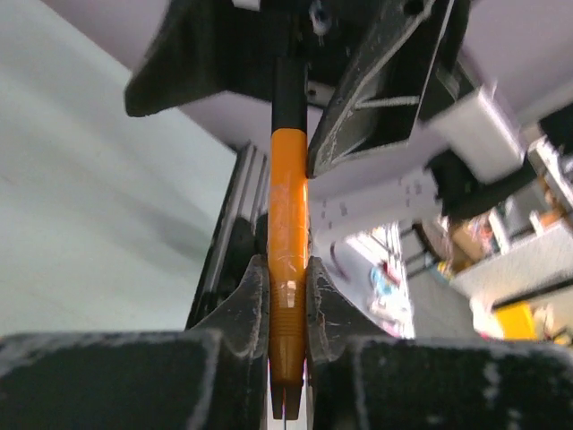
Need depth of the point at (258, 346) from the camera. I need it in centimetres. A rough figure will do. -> 7 cm
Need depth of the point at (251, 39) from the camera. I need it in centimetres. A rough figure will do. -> 22 cm
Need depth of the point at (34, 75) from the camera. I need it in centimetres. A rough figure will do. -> 55 cm
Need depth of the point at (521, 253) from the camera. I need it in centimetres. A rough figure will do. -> 348 cm
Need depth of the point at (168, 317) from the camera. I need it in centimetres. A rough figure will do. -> 51 cm
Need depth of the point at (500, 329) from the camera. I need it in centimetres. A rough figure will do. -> 376 cm
